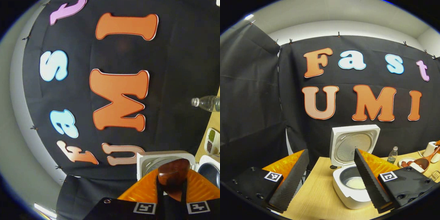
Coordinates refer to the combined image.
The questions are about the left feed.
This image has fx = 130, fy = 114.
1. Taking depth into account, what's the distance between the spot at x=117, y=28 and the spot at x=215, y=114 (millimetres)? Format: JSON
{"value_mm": 728}
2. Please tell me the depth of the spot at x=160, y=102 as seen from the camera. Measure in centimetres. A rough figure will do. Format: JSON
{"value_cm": 62}
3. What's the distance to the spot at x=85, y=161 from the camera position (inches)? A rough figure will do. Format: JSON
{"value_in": 40}
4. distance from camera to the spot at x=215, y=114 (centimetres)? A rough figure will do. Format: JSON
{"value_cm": 52}
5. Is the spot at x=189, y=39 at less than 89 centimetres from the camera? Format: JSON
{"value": true}
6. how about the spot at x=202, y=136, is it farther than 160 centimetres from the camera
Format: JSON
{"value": false}
